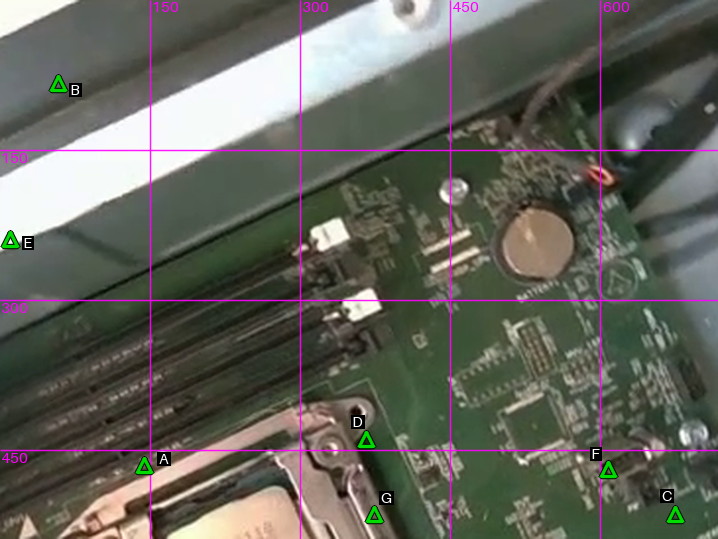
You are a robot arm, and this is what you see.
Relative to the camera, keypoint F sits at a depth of 225 millimetres.
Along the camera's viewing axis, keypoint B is 75 millimetres out.
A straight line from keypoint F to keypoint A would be 133 millimetres long.
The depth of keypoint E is 75 millimetres.
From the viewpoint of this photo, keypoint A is 218 millimetres away.
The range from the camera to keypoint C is 240 millimetres.
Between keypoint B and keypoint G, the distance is 174 millimetres.
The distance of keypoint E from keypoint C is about 224 millimetres.
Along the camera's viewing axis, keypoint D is 229 millimetres out.
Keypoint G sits 221 millimetres from the camera.
